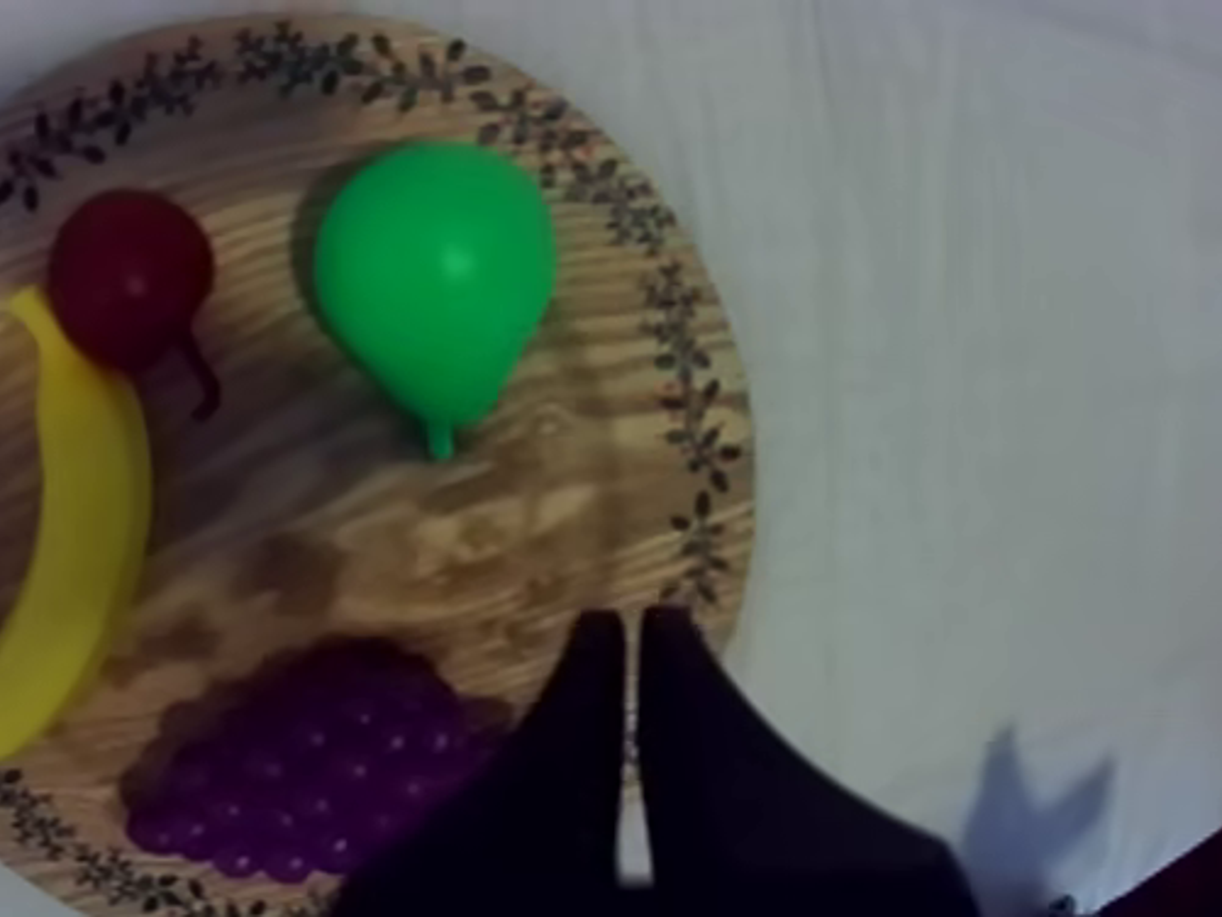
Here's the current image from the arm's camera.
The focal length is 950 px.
I'd like to know the width of the pear located at (437, 264). Report lengths in millimeters. No need to be exact.
Answer: 68 mm.
Find the distance between the grapes located at (301, 754) and the camera. Report lengths in millimeters. No need to be exact.
Answer: 266 mm.
Need depth of the pear located at (437, 264) from the camera. Report lengths in millimeters. No need to be exact.
Answer: 240 mm.
